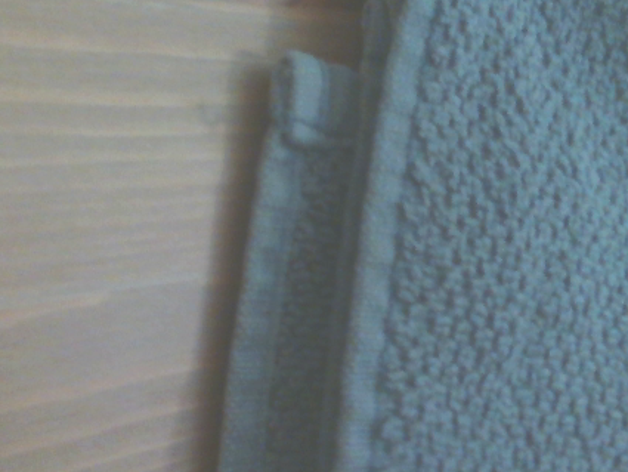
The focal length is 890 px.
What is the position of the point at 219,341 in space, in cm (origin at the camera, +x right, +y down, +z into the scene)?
(-1.6, 1.8, 15.0)

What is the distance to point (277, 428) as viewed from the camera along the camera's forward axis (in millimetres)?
148

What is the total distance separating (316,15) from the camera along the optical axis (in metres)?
0.170

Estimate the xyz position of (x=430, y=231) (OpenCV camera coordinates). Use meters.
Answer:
(0.020, -0.001, 0.153)

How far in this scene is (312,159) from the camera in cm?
15.5

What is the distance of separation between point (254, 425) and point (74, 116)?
57mm

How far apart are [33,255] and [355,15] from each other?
0.081m

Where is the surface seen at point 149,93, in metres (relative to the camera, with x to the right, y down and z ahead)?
(-0.027, -0.023, 0.146)

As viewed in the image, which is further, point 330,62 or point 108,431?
point 330,62

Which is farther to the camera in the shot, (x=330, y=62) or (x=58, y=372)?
(x=330, y=62)

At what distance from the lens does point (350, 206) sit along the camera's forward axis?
154 millimetres

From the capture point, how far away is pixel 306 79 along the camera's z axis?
15.4 centimetres

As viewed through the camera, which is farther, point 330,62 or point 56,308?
point 330,62

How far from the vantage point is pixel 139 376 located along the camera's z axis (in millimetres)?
140

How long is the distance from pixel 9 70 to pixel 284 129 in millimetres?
46

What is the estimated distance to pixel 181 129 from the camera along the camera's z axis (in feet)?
0.489

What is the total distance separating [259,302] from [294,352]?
0.034 feet

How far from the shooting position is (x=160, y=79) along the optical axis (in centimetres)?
14.7

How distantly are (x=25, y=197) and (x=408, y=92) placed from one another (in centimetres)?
6.6

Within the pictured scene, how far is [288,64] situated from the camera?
0.155m
